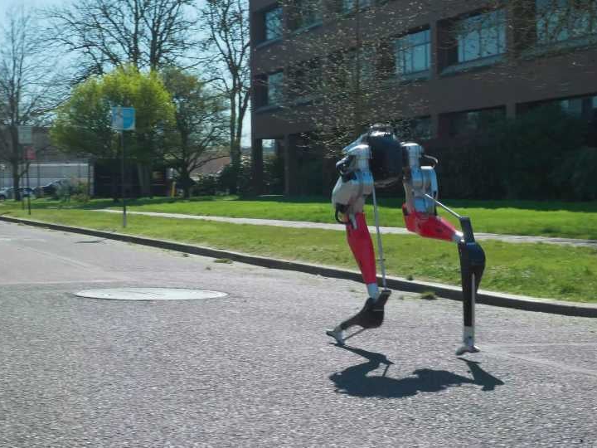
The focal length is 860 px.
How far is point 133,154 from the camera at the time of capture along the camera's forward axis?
43903 millimetres

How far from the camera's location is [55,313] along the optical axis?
7930 mm

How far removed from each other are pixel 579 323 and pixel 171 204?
2950 cm

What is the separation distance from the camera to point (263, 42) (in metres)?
49.0

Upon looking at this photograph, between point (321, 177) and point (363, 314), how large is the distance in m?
32.3

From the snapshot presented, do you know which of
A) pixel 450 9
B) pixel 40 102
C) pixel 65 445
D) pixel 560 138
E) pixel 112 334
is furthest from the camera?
pixel 40 102

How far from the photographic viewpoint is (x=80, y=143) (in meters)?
42.4

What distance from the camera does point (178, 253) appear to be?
15858mm

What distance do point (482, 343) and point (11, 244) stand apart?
514 inches

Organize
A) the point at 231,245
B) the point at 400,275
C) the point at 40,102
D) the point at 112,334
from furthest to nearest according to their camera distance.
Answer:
the point at 40,102
the point at 231,245
the point at 400,275
the point at 112,334

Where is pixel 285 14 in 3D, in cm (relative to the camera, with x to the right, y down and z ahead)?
(-43, -691, 2824)

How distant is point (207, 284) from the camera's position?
10500mm

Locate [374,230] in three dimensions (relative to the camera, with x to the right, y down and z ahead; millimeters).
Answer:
(1662, 136, 18830)

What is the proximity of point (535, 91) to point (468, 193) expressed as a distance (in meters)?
4.18

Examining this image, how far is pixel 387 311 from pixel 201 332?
2251 mm

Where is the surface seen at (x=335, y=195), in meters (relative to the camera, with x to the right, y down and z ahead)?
(0.28, -0.22, 6.59)

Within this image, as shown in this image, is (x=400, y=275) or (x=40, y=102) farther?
(x=40, y=102)

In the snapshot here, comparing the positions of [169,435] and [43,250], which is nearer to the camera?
[169,435]

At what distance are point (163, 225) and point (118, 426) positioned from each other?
17.7 metres

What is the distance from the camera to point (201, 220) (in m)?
24.0

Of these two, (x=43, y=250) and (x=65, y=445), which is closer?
(x=65, y=445)

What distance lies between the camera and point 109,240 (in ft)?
64.3

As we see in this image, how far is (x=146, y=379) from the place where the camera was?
5.36 metres
